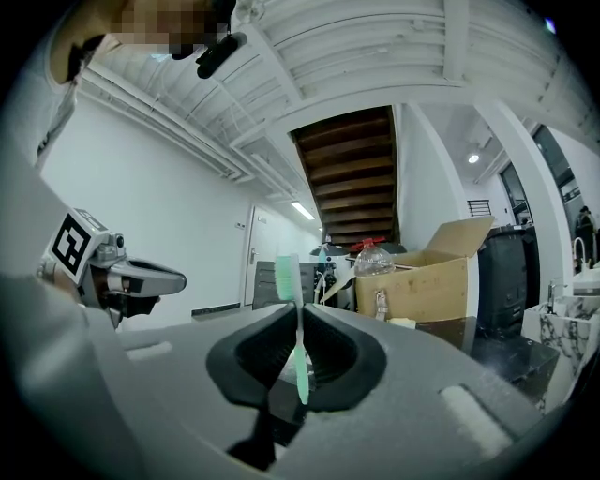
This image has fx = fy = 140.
The point at 251,170 appears at a camera distance of 2.15 m.
The point at 297,230 is at a depth of 4.10 m.
Measured from the camera, the point at 278,227 is 3.36 m away.
Going straight from the point at 278,227 to the point at 297,230 covers 0.86 m.
The z-distance from the camera to the point at 180,247 is 1.51 m.
The depth at the point at 419,175 is 1.12 m.
Of the point at 268,112 and the point at 243,148, the more remote from the camera is the point at 243,148.
